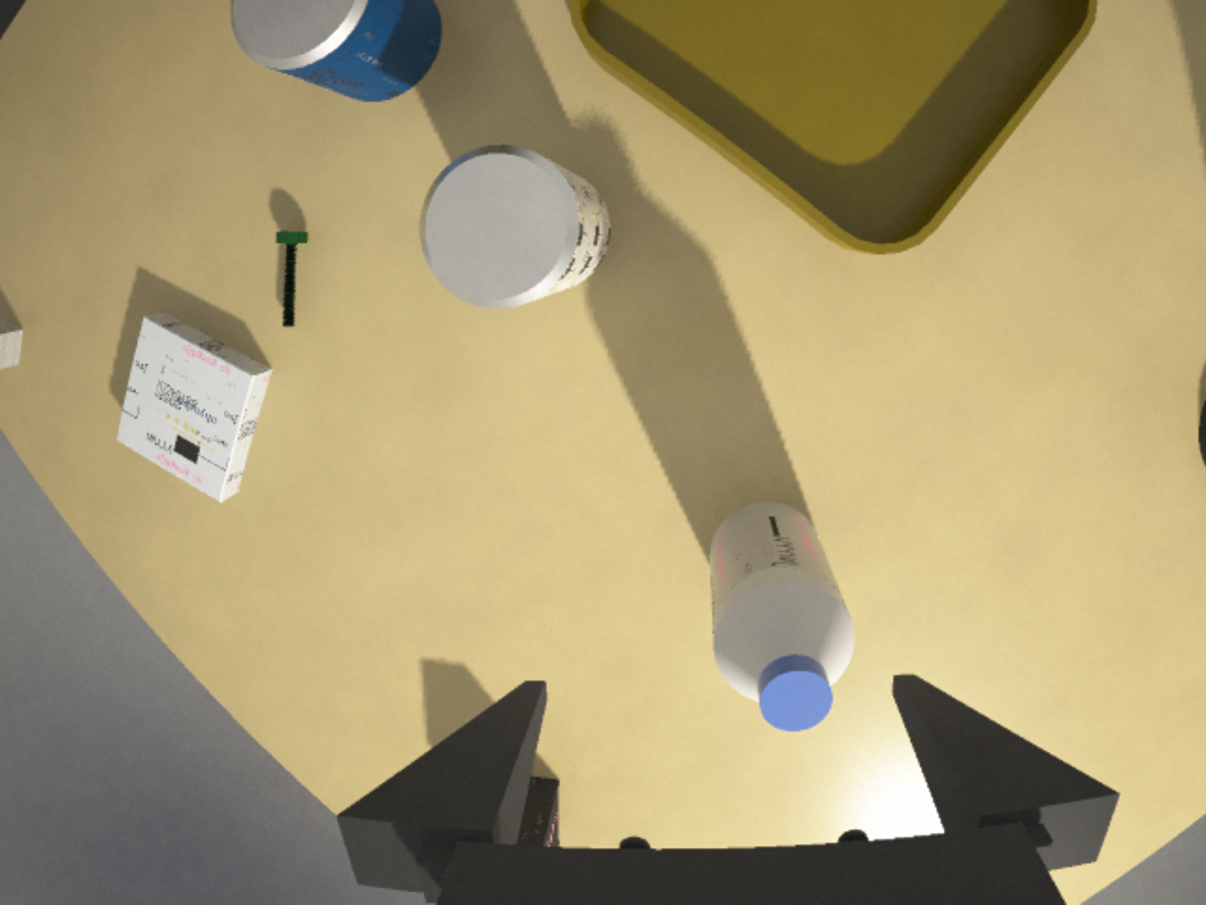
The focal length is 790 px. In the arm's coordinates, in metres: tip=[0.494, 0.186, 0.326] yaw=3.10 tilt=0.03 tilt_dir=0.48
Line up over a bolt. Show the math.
Bolt: at (289, 274)
Going straight down, the gripper lands at: (706, 424)
Gap right in the image ≈ -0.239 m
Gap up in the image ≈ 0.093 m
Image right, in the arm's axes = (cos(yaw), sin(yaw)) = (cos(3.10), sin(3.10)) = (-0.999, 0.042)
Image up, in the arm's axes = (-sin(yaw), cos(yaw)) = (-0.042, -0.999)
Move = gap right * image right + gap up * image up = -0.239 * (-0.999, 0.042) + 0.093 * (-0.042, -0.999) = (0.235, -0.103) m
New position = tip + move = (0.494, 0.186) + (0.235, -0.103) = (0.729, 0.083) m
Distance to move = sqrt(0.235^2 + (-0.103)^2) = 0.257 m
Lined up already (within 0.02 m)? 0.257 >= 0.02, so no
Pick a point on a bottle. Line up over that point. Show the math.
Bottle: at (777, 615)
Going straight down, the gripper lands at: (706, 424)
Gap right in the image ≈ 0.028 m
Gap up in the image ≈ -0.055 m
Image right, in the arm's axes = (cos(yaw), sin(yaw)) = (cos(3.10), sin(3.10)) = (-0.999, 0.042)
Image up, in the arm's axes = (-sin(yaw), cos(yaw)) = (-0.042, -0.999)
Move = gap right * image right + gap up * image up = 0.028 * (-0.999, 0.042) + (-0.055) * (-0.042, -0.999) = (-0.026, 0.056) m
New position = tip + move = (0.494, 0.186) + (-0.026, 0.056) = (0.468, 0.242) m
Distance to move = sqrt((-0.026)^2 + 0.056^2) = 0.062 m
Lined up already (within 0.02 m)? 0.062 >= 0.02, so no
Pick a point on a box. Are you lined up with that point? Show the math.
Box: at (193, 404)
Going straight down, the gripper lands at: (706, 424)
Gap right in the image ≈ -0.311 m
Gap up in the image ≈ 0.021 m
Image right, in the arm's axes = (cos(yaw), sin(yaw)) = (cos(3.10), sin(3.10)) = (-0.999, 0.042)
Image up, in the arm's axes = (-sin(yaw), cos(yaw)) = (-0.042, -0.999)
Move = gap right * image right + gap up * image up = -0.311 * (-0.999, 0.042) + 0.021 * (-0.042, -0.999) = (0.310, -0.034) m
New position = tip + move = (0.494, 0.186) + (0.310, -0.034) = (0.804, 0.152) m
Distance to move = sqrt(0.310^2 + (-0.034)^2) = 0.312 m
Lined up (within 0.02 m)? 0.312 >= 0.02, so no
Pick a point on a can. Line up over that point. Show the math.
Can: at (511, 227)
Going straight down, the gripper lands at: (706, 424)
Gap right in the image ≈ -0.078 m
Gap up in the image ≈ 0.108 m
Image right, in the arm's axes = (cos(yaw), sin(yaw)) = (cos(3.10), sin(3.10)) = (-0.999, 0.042)
Image up, in the arm's axes = (-sin(yaw), cos(yaw)) = (-0.042, -0.999)
Move = gap right * image right + gap up * image up = -0.078 * (-0.999, 0.042) + 0.108 * (-0.042, -0.999) = (0.073, -0.111) m
New position = tip + move = (0.494, 0.186) + (0.073, -0.111) = (0.567, 0.075) m
Distance to move = sqrt(0.073^2 + (-0.111)^2) = 0.133 m
Lined up already (within 0.02 m)? 0.133 >= 0.02, so no
